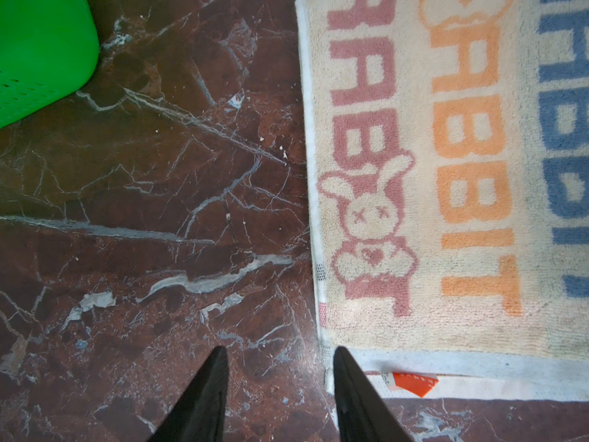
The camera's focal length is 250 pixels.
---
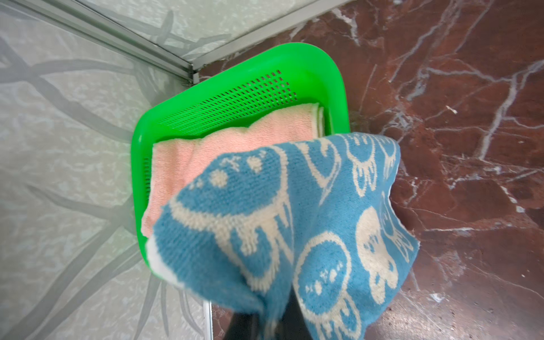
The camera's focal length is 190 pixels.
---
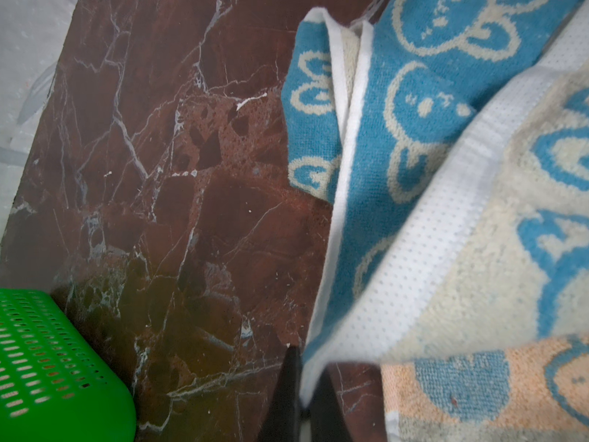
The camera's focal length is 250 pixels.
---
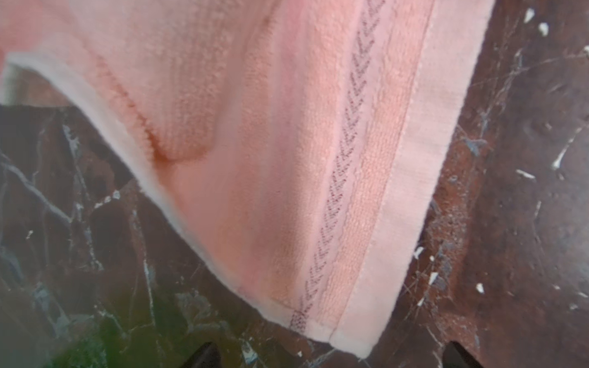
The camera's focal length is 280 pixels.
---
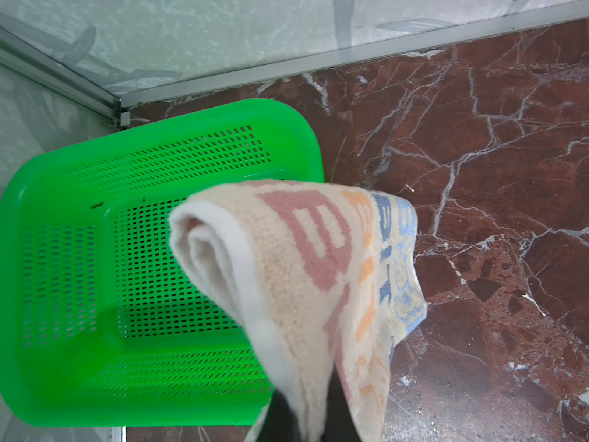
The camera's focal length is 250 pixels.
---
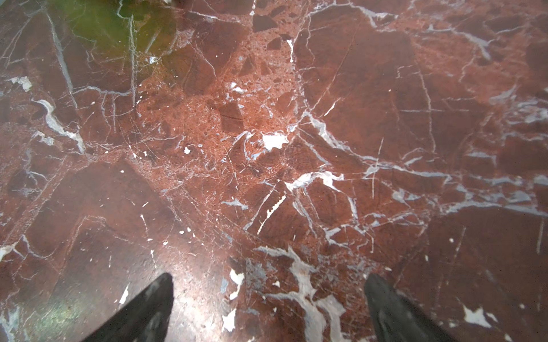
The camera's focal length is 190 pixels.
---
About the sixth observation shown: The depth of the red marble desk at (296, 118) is 6in.
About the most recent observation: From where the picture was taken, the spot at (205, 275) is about 5in away.
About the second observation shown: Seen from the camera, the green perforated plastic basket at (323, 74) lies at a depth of 7in.
